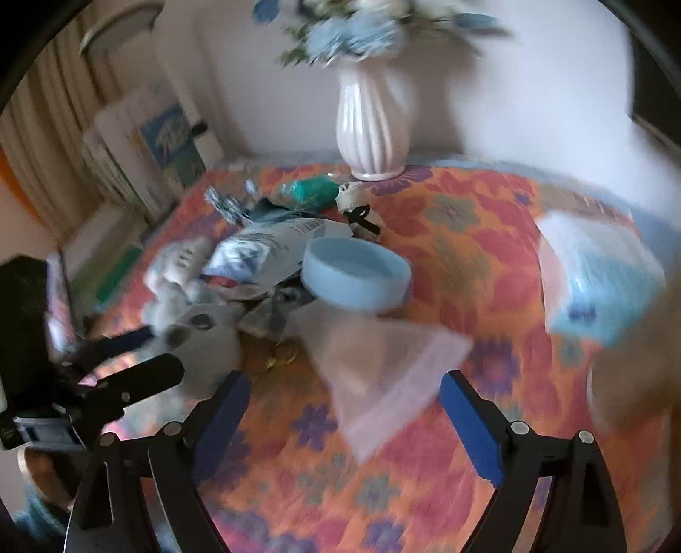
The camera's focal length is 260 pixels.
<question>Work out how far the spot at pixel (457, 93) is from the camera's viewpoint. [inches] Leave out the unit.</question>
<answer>10.1</answer>
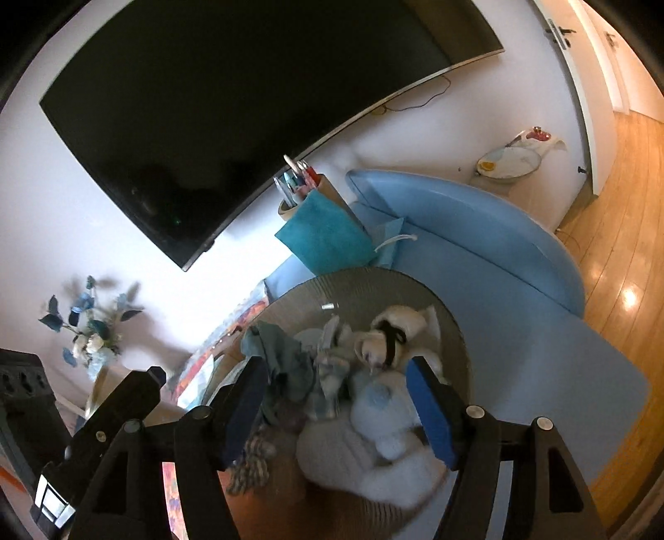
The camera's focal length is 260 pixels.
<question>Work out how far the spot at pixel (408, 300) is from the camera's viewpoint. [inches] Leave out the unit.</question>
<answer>8.0</answer>
